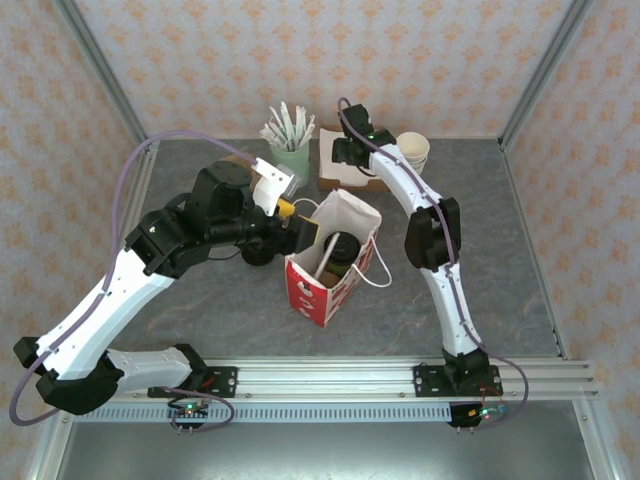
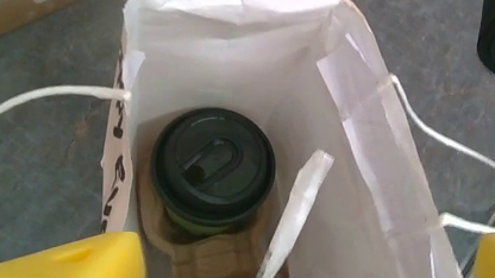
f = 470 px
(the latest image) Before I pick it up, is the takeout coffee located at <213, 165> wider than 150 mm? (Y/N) N
